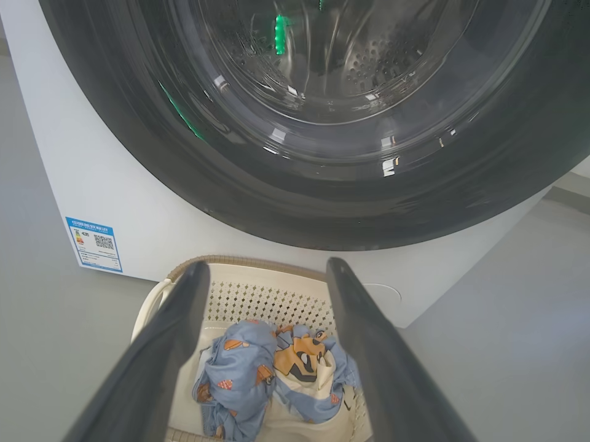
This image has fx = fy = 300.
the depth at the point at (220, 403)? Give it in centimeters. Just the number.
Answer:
35.1
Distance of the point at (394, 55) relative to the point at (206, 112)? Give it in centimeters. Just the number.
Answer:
19.6
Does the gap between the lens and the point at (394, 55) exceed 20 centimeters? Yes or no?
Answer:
Yes.
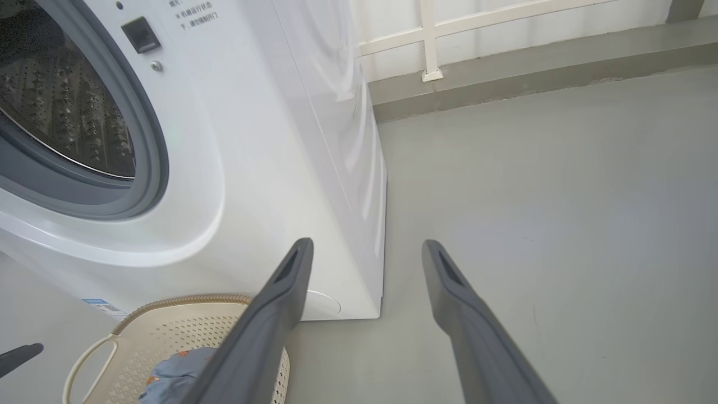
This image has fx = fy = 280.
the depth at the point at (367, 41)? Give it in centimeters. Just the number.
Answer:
91.2
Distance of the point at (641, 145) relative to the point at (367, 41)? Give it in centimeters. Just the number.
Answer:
78.6
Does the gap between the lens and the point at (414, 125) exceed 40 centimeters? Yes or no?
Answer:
Yes.
